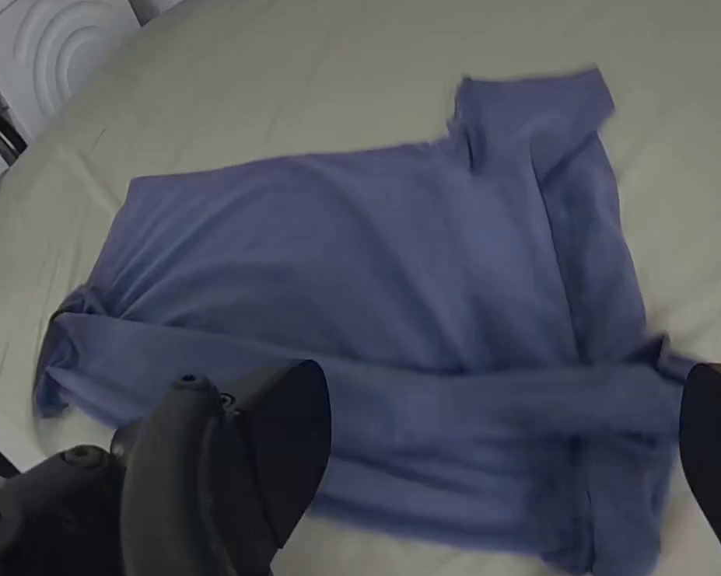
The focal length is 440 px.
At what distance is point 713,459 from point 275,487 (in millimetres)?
96

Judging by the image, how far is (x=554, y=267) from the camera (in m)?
0.299

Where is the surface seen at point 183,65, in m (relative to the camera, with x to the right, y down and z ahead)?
(-0.381, -0.402, 0.785)

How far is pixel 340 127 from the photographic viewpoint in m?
0.493

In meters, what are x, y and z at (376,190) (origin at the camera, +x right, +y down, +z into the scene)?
(0.014, -0.089, 0.404)

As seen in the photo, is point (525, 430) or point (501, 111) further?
point (501, 111)

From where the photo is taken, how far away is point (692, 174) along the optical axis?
29.7cm

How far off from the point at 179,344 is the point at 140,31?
1.158 m

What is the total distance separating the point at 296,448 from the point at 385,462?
180 mm

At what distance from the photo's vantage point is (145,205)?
53.8 centimetres

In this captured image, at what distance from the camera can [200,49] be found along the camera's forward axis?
2.655ft

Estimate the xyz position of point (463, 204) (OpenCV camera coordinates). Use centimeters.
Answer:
(8.5, -6.9, 35.7)

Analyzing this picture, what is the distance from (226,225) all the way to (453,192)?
0.784 feet

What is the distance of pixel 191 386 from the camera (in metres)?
0.088

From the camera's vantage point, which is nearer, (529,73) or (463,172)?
(463,172)

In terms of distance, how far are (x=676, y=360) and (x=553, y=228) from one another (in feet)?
0.466

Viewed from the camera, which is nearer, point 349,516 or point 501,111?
point 349,516

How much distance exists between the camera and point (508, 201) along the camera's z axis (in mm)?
341

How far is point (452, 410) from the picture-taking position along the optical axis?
25.4 cm

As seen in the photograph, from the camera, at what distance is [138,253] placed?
19.26 inches

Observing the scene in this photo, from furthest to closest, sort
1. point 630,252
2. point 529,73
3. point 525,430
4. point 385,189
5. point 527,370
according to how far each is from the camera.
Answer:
point 529,73 > point 385,189 > point 630,252 > point 527,370 > point 525,430

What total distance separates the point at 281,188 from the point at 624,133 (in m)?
0.354

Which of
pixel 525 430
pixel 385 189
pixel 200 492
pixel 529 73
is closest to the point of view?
pixel 200 492
